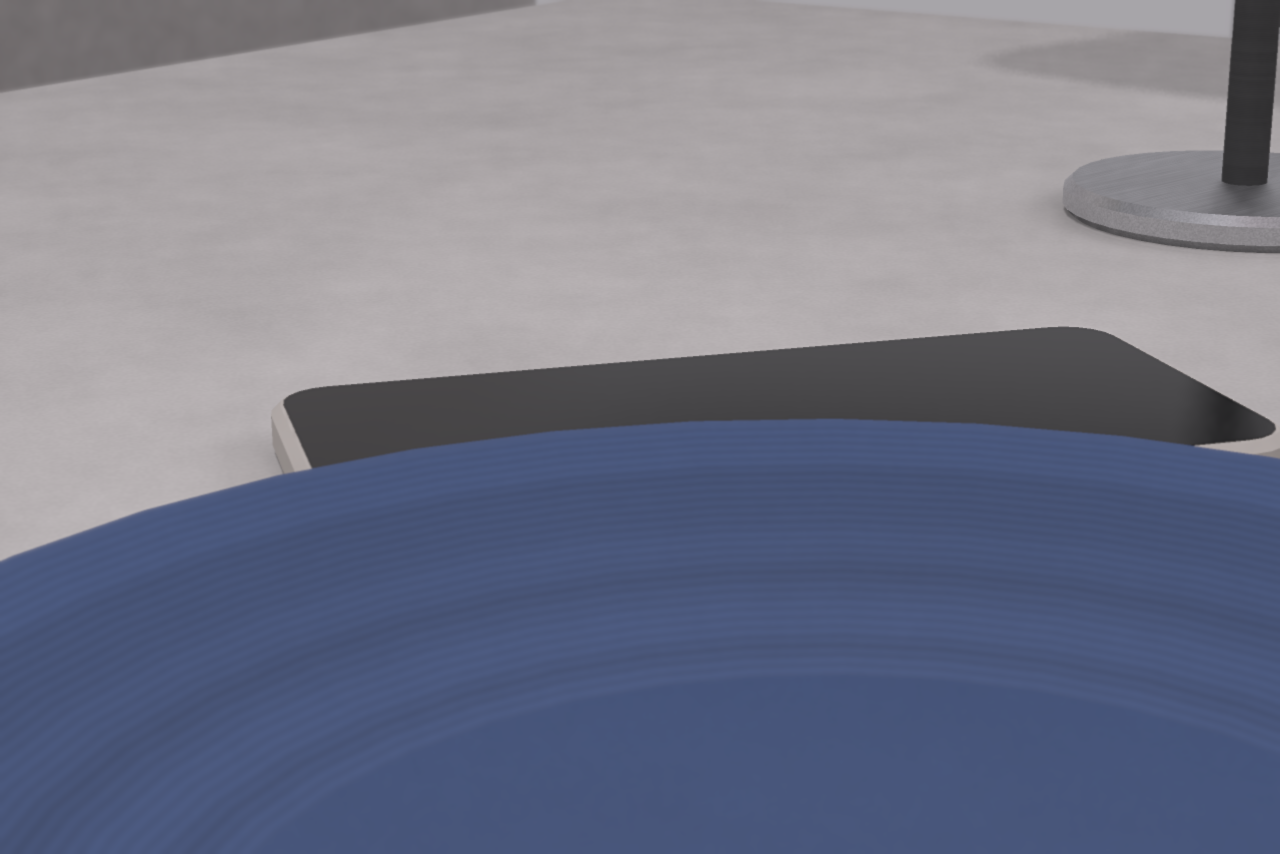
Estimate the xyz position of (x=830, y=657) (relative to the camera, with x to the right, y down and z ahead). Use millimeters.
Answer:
(23, 27, 267)

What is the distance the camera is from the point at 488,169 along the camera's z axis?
1.917 feet

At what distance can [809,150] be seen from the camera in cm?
60.8

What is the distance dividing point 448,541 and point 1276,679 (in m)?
0.100

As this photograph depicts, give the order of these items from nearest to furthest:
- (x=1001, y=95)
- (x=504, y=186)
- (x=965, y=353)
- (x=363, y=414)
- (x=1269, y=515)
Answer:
(x=1269, y=515) < (x=363, y=414) < (x=965, y=353) < (x=504, y=186) < (x=1001, y=95)

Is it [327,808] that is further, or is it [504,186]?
[504,186]

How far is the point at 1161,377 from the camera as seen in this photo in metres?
0.368

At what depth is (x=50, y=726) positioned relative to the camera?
23.1 centimetres

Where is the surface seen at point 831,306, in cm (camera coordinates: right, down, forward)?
(3.8, -2.4, 44.7)

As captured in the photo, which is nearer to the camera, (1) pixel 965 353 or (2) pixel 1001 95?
(1) pixel 965 353

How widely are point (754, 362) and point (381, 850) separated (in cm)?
16.9

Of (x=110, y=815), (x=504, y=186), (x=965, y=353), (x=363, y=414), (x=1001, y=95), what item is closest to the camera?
(x=110, y=815)

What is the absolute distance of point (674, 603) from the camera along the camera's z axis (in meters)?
0.274

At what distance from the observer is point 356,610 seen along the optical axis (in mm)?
264

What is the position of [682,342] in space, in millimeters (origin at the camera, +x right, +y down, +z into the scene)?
(8, -16, 421)

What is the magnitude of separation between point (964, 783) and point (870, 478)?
0.063m

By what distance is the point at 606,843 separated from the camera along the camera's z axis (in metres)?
0.226

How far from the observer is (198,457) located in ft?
1.172

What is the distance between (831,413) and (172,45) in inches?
164.89

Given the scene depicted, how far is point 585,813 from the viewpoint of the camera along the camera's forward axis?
23.2 cm

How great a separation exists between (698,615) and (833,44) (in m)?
0.559

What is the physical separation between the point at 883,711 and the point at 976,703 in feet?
0.036

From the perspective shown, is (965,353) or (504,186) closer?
(965,353)
